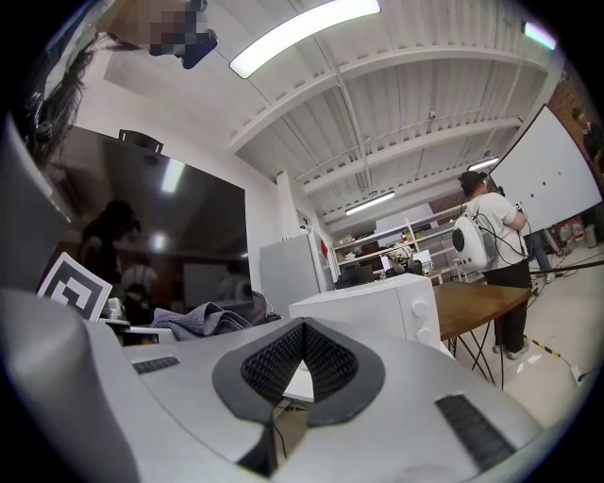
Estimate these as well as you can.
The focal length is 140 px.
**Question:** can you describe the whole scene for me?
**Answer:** it's a fisheye view of an indoor workspace with a white ceiling, exposed beams and long strip lights. a big dark glossy screen is on the left with a crumpled grey cloth below it, and a white boxy appliance sits near the middle by a wooden table. a person in a dark cap stands on the right near a large white board, and parts of a grey gripper fill the bottom.

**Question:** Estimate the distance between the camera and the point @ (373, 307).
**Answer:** 35.9 centimeters.

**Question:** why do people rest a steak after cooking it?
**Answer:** resting lets the juices settle so less runs out when you cut it.

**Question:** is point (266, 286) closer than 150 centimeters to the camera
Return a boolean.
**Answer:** True

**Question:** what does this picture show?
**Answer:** a wide fisheye shot from a gripper in a workshop-like room, with a big dark screen, a white appliance, a wooden table and a person standing off to the right.

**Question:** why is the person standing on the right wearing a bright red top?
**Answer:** they're not, the top they have on is white.

